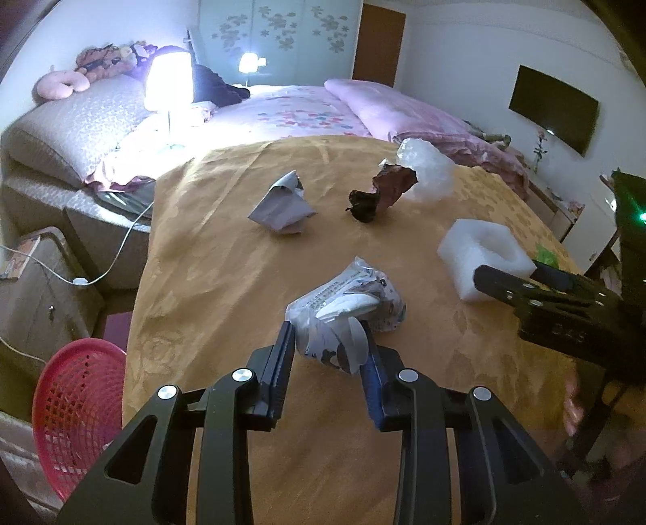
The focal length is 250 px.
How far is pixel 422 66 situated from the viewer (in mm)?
2566

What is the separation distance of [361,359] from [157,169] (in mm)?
827

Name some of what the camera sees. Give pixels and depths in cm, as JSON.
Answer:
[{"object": "crumpled wrapper", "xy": [347, 313], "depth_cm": 10.6}]

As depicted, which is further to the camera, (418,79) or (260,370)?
(418,79)

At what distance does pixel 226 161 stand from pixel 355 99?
1109 mm

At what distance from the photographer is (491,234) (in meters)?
0.188

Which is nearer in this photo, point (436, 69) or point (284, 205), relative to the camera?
point (284, 205)

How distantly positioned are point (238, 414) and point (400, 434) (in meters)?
0.101

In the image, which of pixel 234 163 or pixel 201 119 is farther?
pixel 201 119

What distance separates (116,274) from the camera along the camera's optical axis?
705 millimetres

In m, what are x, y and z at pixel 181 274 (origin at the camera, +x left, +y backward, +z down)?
(0.107, -0.166, 0.005)

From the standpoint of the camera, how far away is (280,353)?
0.091 m

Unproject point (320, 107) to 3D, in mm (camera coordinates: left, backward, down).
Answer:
(13, -1157, -877)

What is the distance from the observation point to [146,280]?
6.32 inches

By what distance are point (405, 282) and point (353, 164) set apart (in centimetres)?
20.5

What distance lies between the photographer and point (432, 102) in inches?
103.21

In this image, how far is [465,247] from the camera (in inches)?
7.00

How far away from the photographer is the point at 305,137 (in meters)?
0.406
